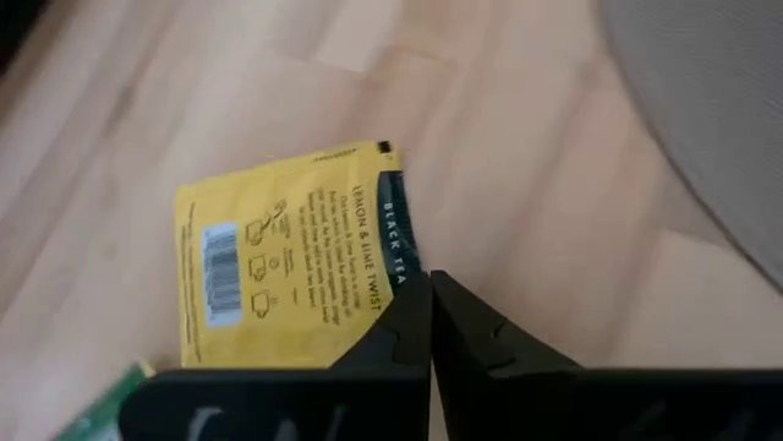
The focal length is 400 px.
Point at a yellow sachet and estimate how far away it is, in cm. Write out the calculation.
Location: (297, 257)
Edge pixels: (179, 286), (412, 241)
Span in pixels = sqrt((412 - 179)^2 + (286 - 241)^2) = 237 px
Physical span ≈ 7.1 cm
Depth = focal length * physical span / span in pixels = 400 * 7.1 / 237 = 12.0 cm
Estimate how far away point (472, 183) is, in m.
0.109
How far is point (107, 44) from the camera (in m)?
0.143
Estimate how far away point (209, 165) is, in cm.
12.5
